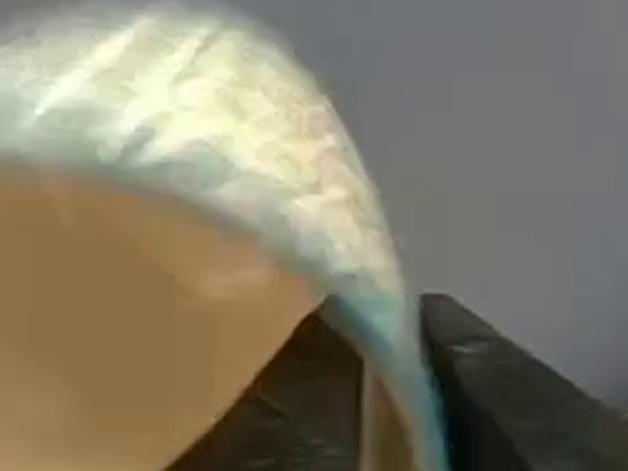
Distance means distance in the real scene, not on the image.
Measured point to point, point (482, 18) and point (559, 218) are 5.2 centimeters apart.
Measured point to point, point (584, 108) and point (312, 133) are 6.1 centimeters apart.
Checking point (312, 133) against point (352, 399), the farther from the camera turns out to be point (312, 133).
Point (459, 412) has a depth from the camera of 8.6 centimeters.
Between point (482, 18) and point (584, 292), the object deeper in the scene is point (584, 292).
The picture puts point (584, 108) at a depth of 18.1 centimeters.
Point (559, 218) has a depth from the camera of 19.3 centimeters.
